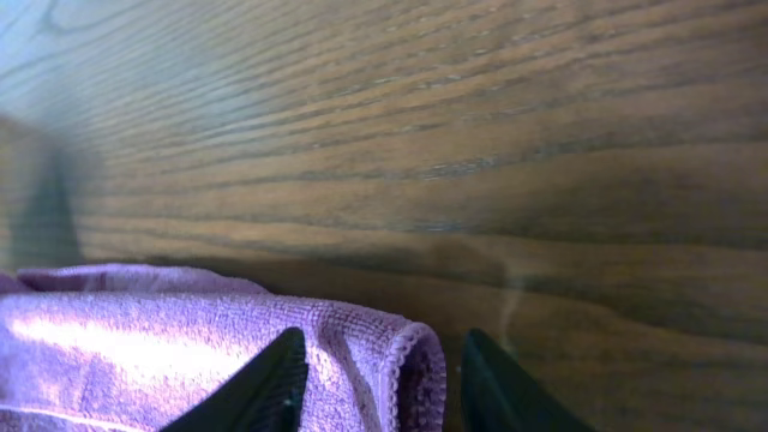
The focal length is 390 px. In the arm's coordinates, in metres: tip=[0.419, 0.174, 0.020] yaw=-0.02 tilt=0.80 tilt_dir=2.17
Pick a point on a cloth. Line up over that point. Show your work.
Cloth: at (129, 336)
Going straight down, the gripper lands at: (379, 357)
Gap right in the picture ~ -0.110 m
Gap up in the picture ~ -0.002 m
Picture right, in the arm's axes = (cos(yaw), sin(yaw)) = (cos(-0.02), sin(-0.02)) = (1.000, -0.020)
Picture up, in the arm's axes = (-sin(yaw), cos(yaw)) = (0.020, 1.000)
Move = gap right * picture right + gap up * picture up = -0.110 * (1.000, -0.020) + (-0.002) * (0.020, 1.000) = (-0.110, 0.000) m
Goal = tip + move = (0.419, 0.174) + (-0.110, 0.000) = (0.309, 0.174) m
Distance to move = sqrt((-0.110)**2 + 0.000**2) = 0.110 m
Lined up before the move (within 0.02 m)? 0.110 >= 0.02, so no
